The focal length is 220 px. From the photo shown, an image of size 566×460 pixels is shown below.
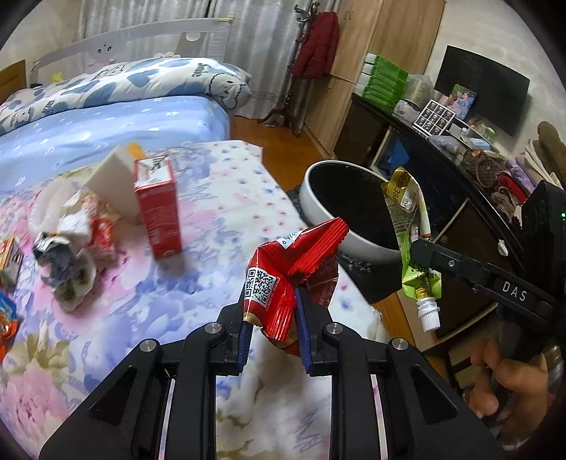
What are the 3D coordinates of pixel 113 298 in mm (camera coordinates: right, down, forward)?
(-143, 60, 152)

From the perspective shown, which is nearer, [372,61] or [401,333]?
[401,333]

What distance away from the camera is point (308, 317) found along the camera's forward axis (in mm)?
86

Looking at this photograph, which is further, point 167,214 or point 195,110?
point 195,110

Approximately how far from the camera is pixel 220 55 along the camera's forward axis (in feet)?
3.547

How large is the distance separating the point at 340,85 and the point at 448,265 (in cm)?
180.2

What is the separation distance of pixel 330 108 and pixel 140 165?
6.055 ft

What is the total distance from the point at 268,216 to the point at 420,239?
17.4 centimetres

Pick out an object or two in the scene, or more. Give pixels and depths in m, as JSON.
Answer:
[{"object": "red carton", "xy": [157, 212], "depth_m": 0.157}, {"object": "crumpled red wrapper", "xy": [283, 280], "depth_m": 0.104}, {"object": "dark cabinet", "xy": [442, 198], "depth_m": 0.699}]

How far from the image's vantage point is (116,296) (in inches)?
6.08

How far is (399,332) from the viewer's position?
0.787m

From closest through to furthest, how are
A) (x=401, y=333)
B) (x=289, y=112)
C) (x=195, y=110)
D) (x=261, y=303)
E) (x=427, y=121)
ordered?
(x=261, y=303) < (x=195, y=110) < (x=401, y=333) < (x=427, y=121) < (x=289, y=112)

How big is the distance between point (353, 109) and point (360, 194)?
4.056ft

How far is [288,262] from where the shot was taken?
0.350 ft

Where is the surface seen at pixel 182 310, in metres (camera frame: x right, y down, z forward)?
(-0.076, 0.066, 0.166)

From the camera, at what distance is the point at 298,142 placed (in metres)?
1.928

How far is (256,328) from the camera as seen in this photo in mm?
170

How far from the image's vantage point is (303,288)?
10.5 cm
